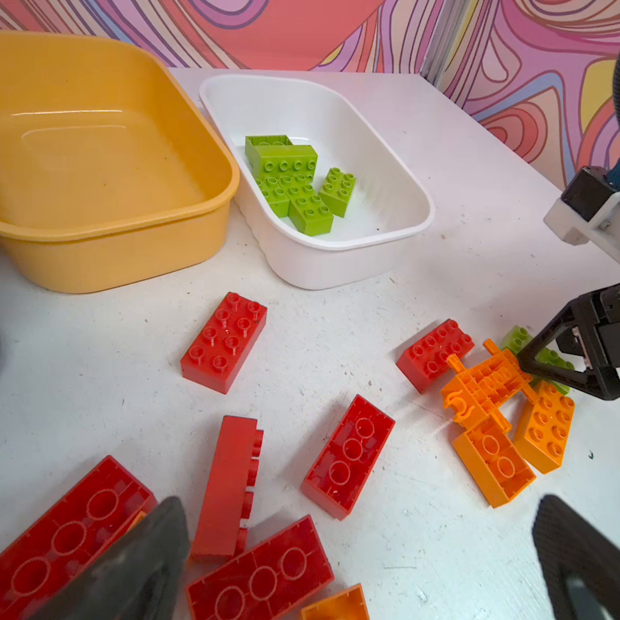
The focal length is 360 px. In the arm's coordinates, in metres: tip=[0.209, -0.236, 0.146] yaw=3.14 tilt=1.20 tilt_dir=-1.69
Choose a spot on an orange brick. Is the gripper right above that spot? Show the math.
Orange brick: pixel (334, 619)
Spot straight below the gripper: (288, 584)
Offset right in the picture ≈ 0.024 m
Offset up in the picture ≈ -0.013 m
Picture right, in the arm's axes = (cos(yaw), sin(yaw)) = (cos(3.14), sin(3.14)) = (-1.000, 0.002)
Picture up, in the arm's axes = (-sin(yaw), cos(yaw)) = (-0.002, -1.000)
Move = offset right · picture right + offset up · picture up = 0.024 · (-1.000, 0.002) + (-0.013) · (-0.002, -1.000) = (-0.024, 0.013) m
Goal = tip + move = (0.209, -0.236) + (-0.024, 0.013) = (0.185, -0.223) m
Length of the move = √((-0.024)² + 0.013²) = 0.027 m
Lined up (within 0.02 m)? 0.027 ≥ 0.02, so no
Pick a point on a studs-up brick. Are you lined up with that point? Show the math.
Studs-up brick: pixel (213, 359)
Spot straight below the gripper: (288, 584)
Offset right in the picture ≈ -0.062 m
Offset up in the picture ≈ 0.109 m
Picture right, in the arm's axes = (cos(yaw), sin(yaw)) = (cos(3.14), sin(3.14)) = (-1.000, 0.002)
Picture up, in the arm's axes = (-sin(yaw), cos(yaw)) = (-0.002, -1.000)
Move = offset right · picture right + offset up · picture up = -0.062 · (-1.000, 0.002) + 0.109 · (-0.002, -1.000) = (0.062, -0.109) m
Goal = tip + move = (0.209, -0.236) + (0.062, -0.109) = (0.271, -0.345) m
Length of the move = √(0.062² + (-0.109)²) = 0.125 m
Lined up (within 0.02 m)? 0.125 ≥ 0.02, so no
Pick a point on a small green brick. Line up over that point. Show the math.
Small green brick: pixel (337, 188)
Spot straight below the gripper: (288, 584)
Offset right in the picture ≈ 0.011 m
Offset up in the picture ≈ 0.322 m
Picture right, in the arm's axes = (cos(yaw), sin(yaw)) = (cos(3.14), sin(3.14)) = (-1.000, 0.002)
Picture up, in the arm's axes = (-sin(yaw), cos(yaw)) = (-0.002, -1.000)
Move = offset right · picture right + offset up · picture up = 0.011 · (-1.000, 0.002) + 0.322 · (-0.002, -1.000) = (-0.012, -0.322) m
Goal = tip + move = (0.209, -0.236) + (-0.012, -0.322) = (0.197, -0.558) m
Length of the move = √((-0.012)² + (-0.322)²) = 0.322 m
Lined up already (within 0.02 m)? 0.322 ≥ 0.02, so no
